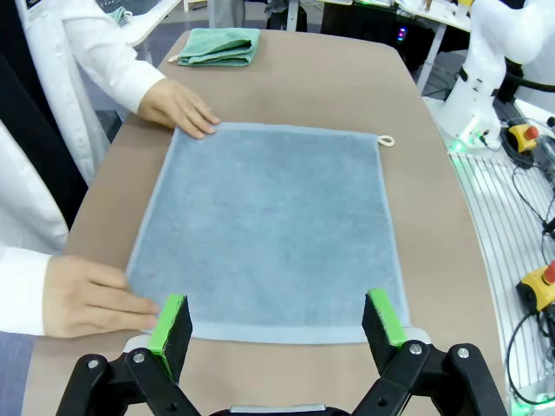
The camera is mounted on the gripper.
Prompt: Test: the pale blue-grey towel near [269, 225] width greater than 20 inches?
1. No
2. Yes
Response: 1.

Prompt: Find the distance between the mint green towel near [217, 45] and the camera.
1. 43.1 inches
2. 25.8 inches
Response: 2.

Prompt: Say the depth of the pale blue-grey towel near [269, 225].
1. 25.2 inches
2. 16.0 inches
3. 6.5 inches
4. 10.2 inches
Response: 2.

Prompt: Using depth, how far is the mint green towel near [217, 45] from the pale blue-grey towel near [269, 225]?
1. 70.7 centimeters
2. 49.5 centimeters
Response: 2.

